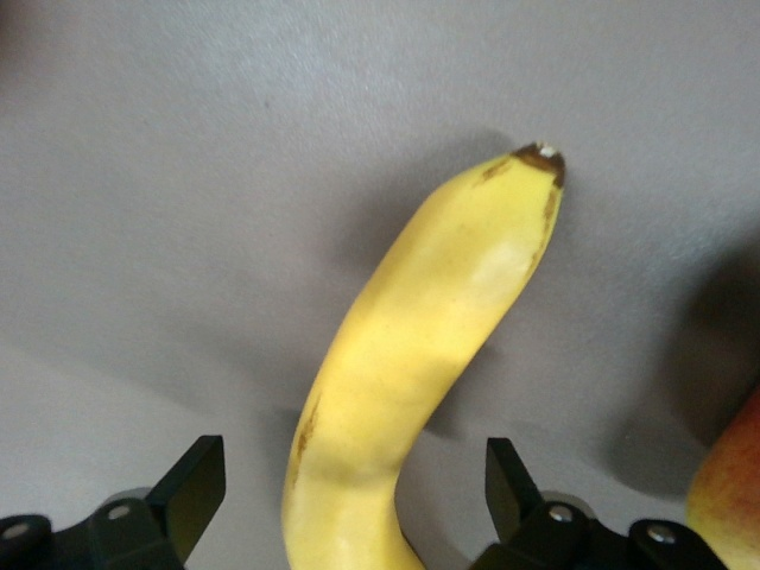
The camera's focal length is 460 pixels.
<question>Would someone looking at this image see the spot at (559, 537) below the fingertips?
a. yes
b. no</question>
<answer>a</answer>
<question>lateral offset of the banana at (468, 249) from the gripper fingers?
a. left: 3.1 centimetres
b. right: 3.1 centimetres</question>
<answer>b</answer>
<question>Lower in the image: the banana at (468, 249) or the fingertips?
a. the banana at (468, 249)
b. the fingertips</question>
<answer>b</answer>
